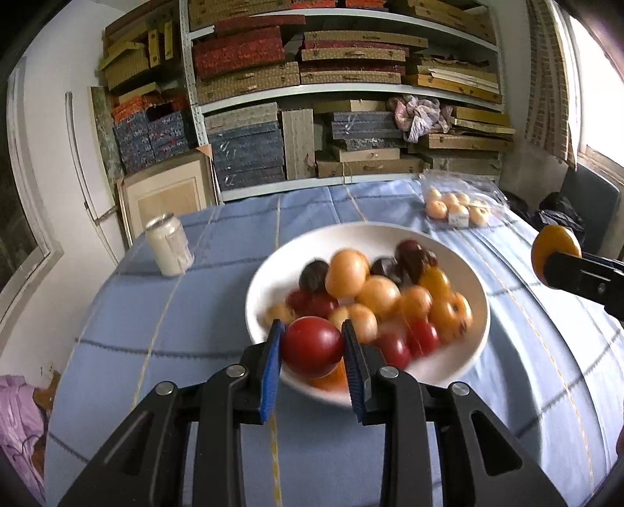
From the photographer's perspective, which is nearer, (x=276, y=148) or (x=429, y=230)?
(x=429, y=230)

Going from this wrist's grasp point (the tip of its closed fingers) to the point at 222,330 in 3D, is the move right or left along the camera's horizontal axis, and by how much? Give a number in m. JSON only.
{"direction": "left", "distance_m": 0.102}

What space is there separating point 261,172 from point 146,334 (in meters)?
1.128

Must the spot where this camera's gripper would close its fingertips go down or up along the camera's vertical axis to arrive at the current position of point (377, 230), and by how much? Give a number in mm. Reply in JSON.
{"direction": "up", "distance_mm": 84}

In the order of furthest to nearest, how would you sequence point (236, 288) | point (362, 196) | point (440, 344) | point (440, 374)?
point (362, 196), point (236, 288), point (440, 344), point (440, 374)

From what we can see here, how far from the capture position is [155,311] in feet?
0.913

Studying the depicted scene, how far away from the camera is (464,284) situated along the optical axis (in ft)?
0.762

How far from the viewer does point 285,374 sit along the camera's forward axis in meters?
0.167

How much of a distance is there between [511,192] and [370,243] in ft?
5.312

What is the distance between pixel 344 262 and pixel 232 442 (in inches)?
7.09

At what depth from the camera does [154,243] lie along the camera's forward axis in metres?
0.298

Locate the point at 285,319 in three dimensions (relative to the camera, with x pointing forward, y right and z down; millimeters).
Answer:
(215, -25, 49)

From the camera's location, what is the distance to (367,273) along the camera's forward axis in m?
0.250

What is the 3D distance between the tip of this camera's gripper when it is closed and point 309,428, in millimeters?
101

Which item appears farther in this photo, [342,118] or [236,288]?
[342,118]

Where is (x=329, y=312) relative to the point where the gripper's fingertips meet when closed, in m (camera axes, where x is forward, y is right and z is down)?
(0.085, 0.015, 0.008)

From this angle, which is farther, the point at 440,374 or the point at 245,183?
the point at 245,183

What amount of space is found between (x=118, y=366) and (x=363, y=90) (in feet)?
4.431

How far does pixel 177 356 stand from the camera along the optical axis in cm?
22.1

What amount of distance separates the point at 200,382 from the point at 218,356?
3.4 cm

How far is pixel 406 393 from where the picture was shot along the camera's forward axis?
64 mm

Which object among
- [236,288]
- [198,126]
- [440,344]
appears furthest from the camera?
[198,126]

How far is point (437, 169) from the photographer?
3.725 ft

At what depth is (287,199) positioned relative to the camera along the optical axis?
512 millimetres

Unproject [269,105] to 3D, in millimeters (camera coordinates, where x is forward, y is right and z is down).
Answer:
(1005, -222, -810)

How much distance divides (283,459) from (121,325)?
0.927 feet

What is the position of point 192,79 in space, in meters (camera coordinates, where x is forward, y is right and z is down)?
(0.818, -0.609, -0.934)
